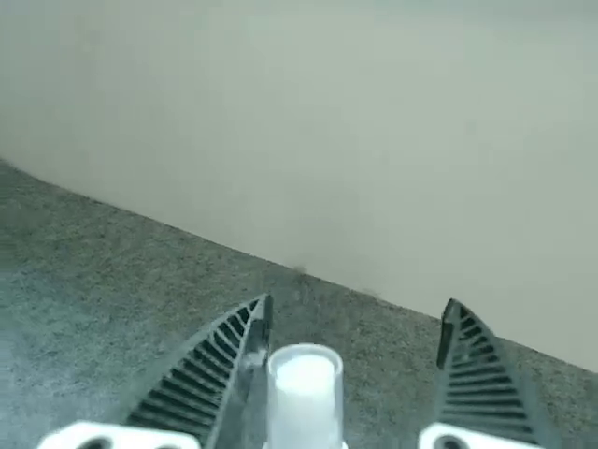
The distance from the camera to the surface at 320,105 is 11 in.
Straight-line distance, the surface at 418,38 to the surface at 231,246: 9 in.
From the lens, the surface at 373,199 is about 12 in away.
The range from the camera to the surface at 58,236 is 15 in.
The depth at the surface at 418,38 is 9 in.
